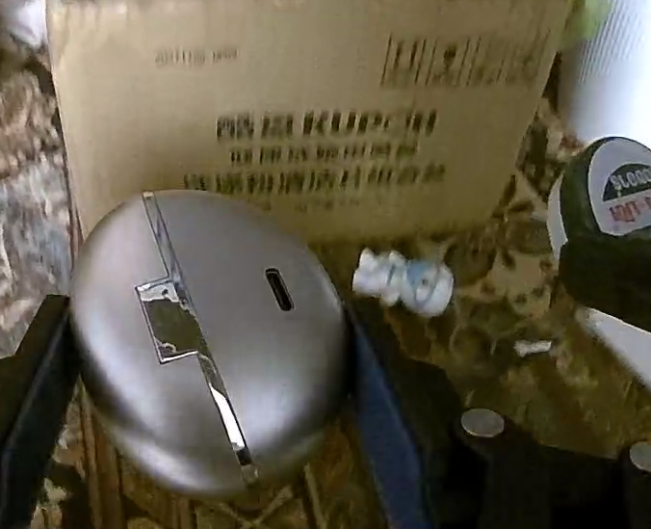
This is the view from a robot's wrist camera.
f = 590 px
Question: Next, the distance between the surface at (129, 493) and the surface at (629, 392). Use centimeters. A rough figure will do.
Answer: 25 centimeters

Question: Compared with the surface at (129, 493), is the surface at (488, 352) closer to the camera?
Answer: No

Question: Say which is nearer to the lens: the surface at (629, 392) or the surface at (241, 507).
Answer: The surface at (241, 507)

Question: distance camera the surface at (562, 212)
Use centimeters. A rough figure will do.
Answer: 15 centimeters

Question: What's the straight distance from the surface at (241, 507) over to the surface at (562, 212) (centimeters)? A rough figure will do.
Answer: 17 centimeters

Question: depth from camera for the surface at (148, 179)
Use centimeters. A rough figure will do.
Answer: 25 centimeters

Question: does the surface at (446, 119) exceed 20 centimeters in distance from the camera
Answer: Yes

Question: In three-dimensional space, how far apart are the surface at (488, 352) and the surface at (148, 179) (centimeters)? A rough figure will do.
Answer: 19 centimeters

